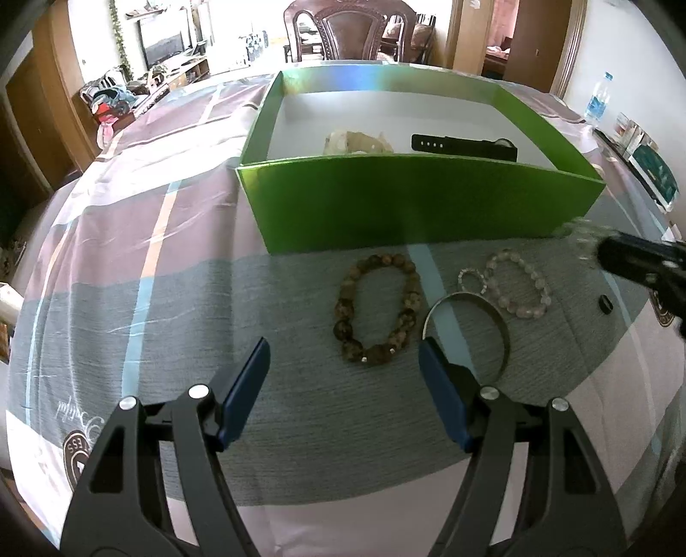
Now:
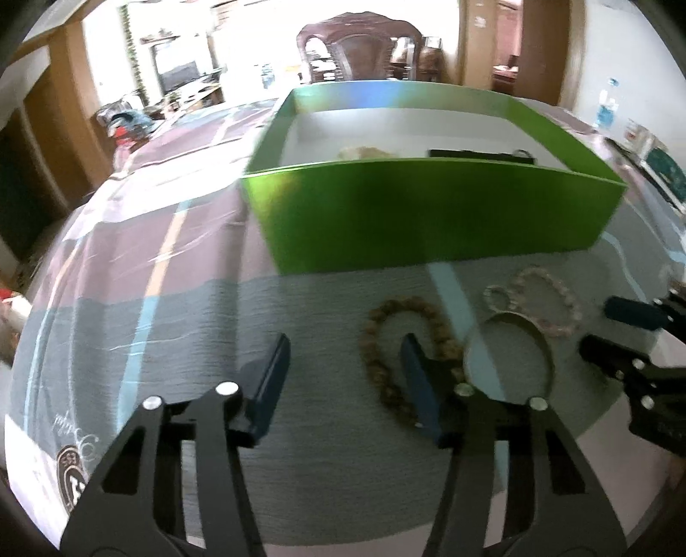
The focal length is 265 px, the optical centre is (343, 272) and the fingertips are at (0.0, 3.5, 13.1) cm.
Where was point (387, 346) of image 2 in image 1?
[369, 320]
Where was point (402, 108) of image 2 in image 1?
[390, 91]
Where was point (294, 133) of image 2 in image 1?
[282, 115]
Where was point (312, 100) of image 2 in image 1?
[300, 83]
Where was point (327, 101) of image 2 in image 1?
[314, 84]
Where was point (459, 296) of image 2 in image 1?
[435, 276]
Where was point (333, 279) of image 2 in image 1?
[320, 258]
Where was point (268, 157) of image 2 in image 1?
[259, 145]
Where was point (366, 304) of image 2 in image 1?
[350, 281]
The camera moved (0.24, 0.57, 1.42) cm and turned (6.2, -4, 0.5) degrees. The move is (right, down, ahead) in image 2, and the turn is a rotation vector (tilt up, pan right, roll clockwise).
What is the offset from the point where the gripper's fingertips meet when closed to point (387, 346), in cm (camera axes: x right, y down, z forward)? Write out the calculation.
In image 1: (369, 320)
Lens distortion: small
Corrected for the turn = (369, 320) rotated by (-6.2, 4, -0.5) degrees = (389, 351)
Parallax in y = 351 - 346 = 5 px, too small to triangulate
Estimated depth: about 13.1 cm
Right of the camera: about 2.3 cm
Down from the camera: about 3.8 cm
From the fingertips = (right, down, depth) - fingertips = (2.3, 3.8, 13.1) - (0.0, 3.5, 13.1) = (2.3, 0.3, 0.0) cm
Between the fingers? maybe
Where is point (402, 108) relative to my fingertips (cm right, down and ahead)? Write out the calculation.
In image 1: (390, 91)
Lens distortion: too large to triangulate
Estimated depth: about 25.5 cm
Right of the camera: about 6.8 cm
Down from the camera: about -18.8 cm
From the fingertips = (right, down, depth) - fingertips = (6.8, -18.8, 25.5) - (0.0, 3.5, 13.1) = (6.8, -22.3, 12.4) cm
Between the fingers? no
